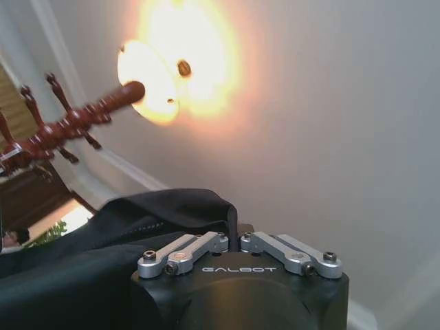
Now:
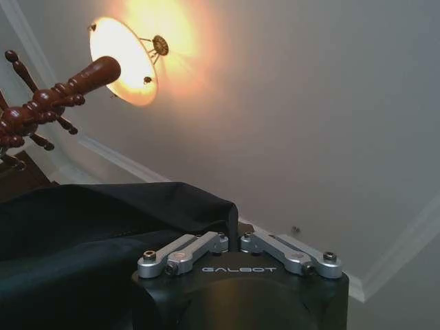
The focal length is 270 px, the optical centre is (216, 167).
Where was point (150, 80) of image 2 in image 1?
[173, 101]
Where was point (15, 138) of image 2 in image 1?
[46, 152]
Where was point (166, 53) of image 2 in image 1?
[189, 76]
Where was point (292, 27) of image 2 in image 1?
[311, 57]
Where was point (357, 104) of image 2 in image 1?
[374, 133]
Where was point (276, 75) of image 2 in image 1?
[294, 101]
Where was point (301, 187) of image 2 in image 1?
[316, 212]
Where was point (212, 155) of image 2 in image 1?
[227, 175]
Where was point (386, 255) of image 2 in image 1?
[404, 289]
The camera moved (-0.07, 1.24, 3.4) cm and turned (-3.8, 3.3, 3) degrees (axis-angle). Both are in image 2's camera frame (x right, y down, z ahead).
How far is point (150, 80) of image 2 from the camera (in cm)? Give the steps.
Match in image 1: (173, 101)
Lens distortion: small
Without the rotation = (173, 101) rotated by (3.8, -3.3, -3) degrees = (152, 84)
Shift in y = 84 - 80 = 4 px, too small to triangulate
Estimated depth ≈ 159.7 cm
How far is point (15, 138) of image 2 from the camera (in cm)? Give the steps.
Match in image 1: (46, 152)
Lens distortion: small
Without the rotation = (46, 152) rotated by (3.8, -3.3, -3) degrees = (21, 143)
Shift in x = 21 - 15 = 6 px, too small to triangulate
Estimated depth ≈ 62.9 cm
